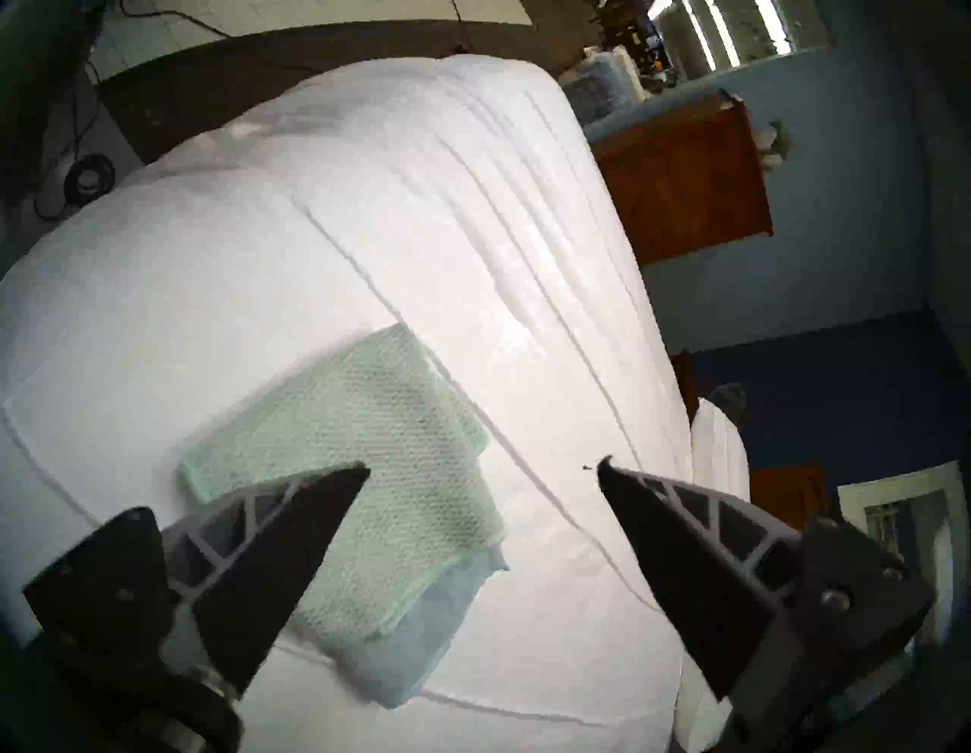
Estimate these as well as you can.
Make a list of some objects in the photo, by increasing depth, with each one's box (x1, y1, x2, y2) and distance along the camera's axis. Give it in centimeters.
- light blue cloth: [333, 547, 508, 709]; 19.0 cm
- light green cloth: [182, 325, 502, 651]; 23.1 cm
- white pillow: [674, 399, 750, 753]; 128.7 cm
- wooden dresser: [592, 94, 773, 265]; 153.0 cm
- wooden dresser: [750, 464, 831, 531]; 156.4 cm

